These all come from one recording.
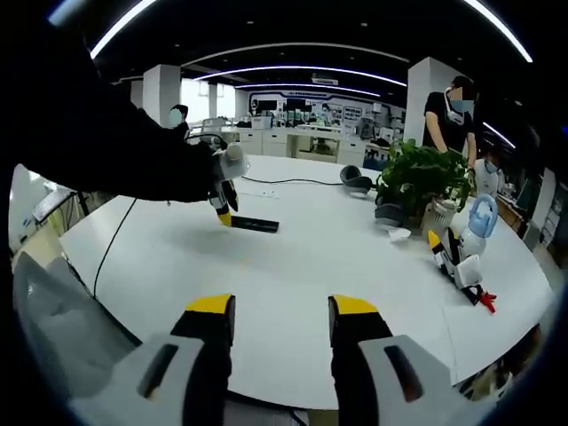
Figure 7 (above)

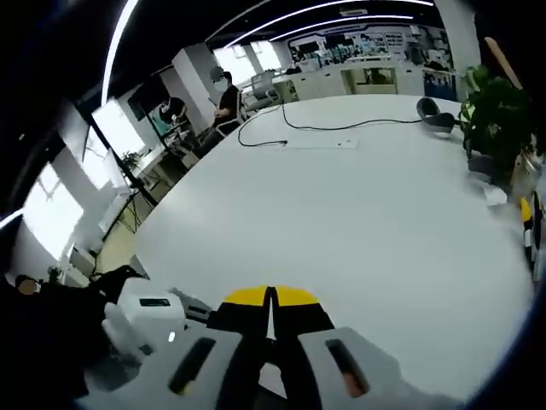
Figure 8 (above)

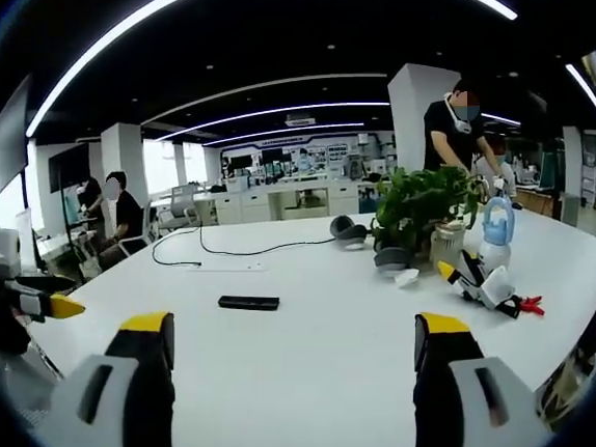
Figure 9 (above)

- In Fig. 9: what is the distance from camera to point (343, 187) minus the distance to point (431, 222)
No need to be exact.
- 2182 millimeters
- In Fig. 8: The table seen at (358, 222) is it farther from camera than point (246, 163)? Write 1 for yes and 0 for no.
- 0
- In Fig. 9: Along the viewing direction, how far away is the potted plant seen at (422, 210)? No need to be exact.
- 552 millimeters
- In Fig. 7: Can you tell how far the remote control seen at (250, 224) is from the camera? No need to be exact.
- 497 millimeters
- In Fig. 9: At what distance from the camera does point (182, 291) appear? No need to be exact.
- 560 millimeters
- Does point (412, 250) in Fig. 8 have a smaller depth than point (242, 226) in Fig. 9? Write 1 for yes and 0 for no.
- 1
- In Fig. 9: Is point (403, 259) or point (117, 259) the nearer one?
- point (403, 259)
